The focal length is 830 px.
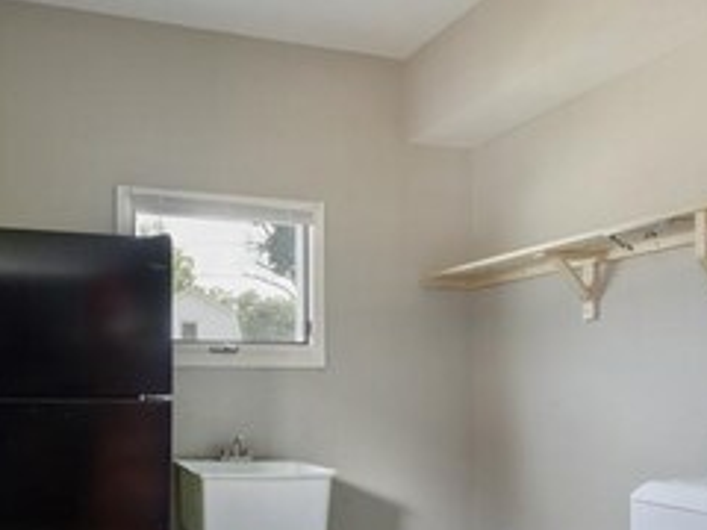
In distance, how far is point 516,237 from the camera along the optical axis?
3.75m

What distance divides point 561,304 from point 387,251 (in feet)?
2.75

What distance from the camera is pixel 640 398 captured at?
2980 mm

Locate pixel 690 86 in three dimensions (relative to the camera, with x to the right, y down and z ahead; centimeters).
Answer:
(109, -55, 297)

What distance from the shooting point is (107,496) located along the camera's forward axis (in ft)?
8.21

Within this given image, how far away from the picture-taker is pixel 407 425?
3.78m

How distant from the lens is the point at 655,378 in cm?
293

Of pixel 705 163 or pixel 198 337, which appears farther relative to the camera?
pixel 198 337

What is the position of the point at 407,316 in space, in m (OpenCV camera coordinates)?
(0.23, 0.26, 3.87)

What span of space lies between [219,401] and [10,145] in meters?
1.31

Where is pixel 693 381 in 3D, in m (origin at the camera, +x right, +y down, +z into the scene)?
(1.09, 0.40, 2.79)

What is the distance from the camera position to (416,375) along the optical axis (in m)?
3.84

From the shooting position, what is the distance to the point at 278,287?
145 inches

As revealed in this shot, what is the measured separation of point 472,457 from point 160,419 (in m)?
1.79

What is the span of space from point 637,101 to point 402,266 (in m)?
1.20

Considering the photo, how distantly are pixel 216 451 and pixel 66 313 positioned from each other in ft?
3.61

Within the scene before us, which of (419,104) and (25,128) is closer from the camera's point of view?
(25,128)

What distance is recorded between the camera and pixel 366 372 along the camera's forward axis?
12.2ft

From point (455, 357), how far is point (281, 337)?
2.83ft

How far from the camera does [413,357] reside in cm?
384
